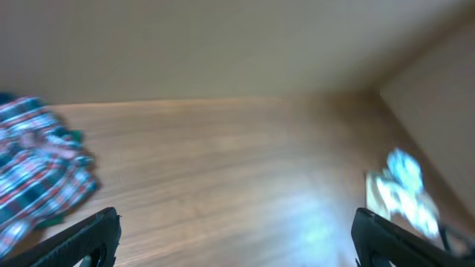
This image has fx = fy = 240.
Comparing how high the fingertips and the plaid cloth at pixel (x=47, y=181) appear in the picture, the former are lower.
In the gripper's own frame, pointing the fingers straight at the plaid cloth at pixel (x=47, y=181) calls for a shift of 0.31m to the left and 0.17m down.
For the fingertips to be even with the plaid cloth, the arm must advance 0.25m.
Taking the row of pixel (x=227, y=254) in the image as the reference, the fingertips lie above it.
